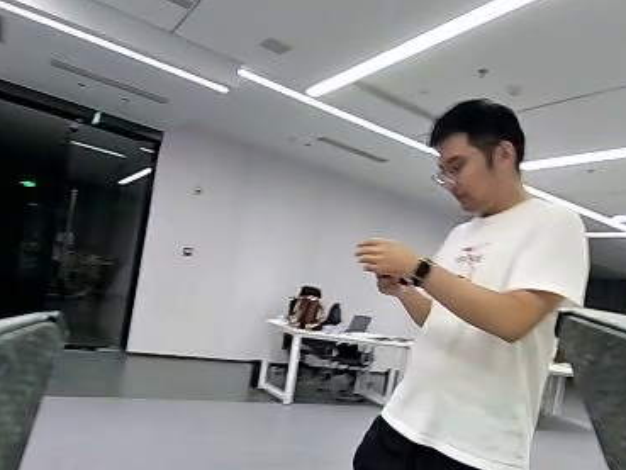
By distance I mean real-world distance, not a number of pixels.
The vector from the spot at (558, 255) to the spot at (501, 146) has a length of 0.297 meters.
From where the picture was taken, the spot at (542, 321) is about 0.990 meters away.
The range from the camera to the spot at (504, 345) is 1.054 meters.
